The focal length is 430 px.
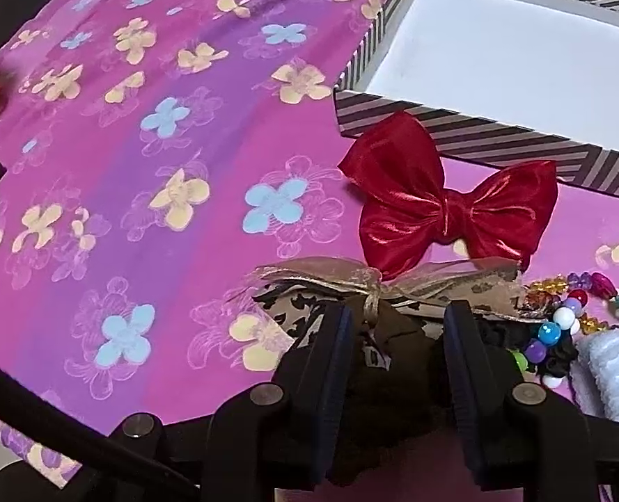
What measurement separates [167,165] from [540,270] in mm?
237

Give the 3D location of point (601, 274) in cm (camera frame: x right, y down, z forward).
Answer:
(13.8, 1.5, 17.0)

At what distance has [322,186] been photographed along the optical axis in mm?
245

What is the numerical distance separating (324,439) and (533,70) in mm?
304

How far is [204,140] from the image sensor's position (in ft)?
0.916

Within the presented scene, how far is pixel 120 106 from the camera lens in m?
0.311

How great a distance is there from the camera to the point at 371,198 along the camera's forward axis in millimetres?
216

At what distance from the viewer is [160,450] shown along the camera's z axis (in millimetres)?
74

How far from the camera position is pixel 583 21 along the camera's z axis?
293mm

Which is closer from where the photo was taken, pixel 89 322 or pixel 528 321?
pixel 528 321

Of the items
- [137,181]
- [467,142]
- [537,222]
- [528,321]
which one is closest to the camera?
[528,321]

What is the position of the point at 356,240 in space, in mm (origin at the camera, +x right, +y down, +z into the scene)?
(25, -6, 224)

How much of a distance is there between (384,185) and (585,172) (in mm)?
117

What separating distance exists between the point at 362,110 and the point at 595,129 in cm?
16.2

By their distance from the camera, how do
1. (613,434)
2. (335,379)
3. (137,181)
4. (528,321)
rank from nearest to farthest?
(613,434), (335,379), (528,321), (137,181)

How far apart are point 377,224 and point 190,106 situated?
179 millimetres

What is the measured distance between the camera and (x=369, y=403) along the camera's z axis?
15.1 cm

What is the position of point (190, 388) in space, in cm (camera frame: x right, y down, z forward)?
(-6.1, 6.7, 19.9)

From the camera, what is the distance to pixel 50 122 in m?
0.320

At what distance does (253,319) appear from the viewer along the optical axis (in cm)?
21.2

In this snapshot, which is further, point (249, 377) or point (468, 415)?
point (249, 377)

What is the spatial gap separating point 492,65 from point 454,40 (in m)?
0.042

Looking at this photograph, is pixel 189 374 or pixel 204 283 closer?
pixel 189 374
